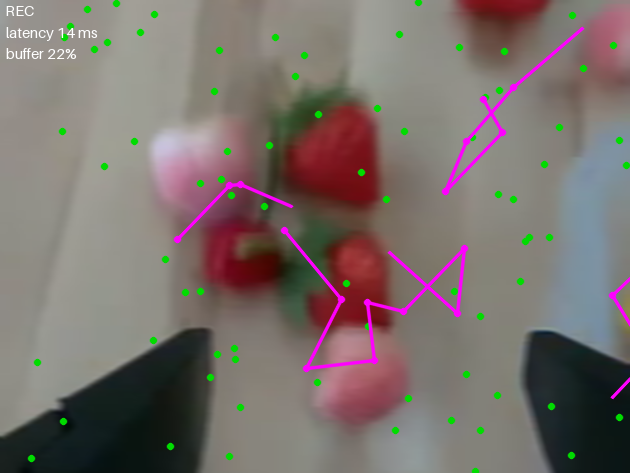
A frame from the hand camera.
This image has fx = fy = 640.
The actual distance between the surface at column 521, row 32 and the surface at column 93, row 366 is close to 0.20 meters.
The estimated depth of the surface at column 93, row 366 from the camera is 0.19 meters.
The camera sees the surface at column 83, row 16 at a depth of 0.24 meters.
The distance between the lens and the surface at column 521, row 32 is 0.25 meters.
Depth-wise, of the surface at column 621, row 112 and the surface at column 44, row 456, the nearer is the surface at column 44, row 456.
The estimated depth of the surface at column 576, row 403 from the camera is 0.09 meters.
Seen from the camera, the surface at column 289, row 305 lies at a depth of 0.19 meters.
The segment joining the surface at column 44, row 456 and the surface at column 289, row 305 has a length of 0.13 meters.
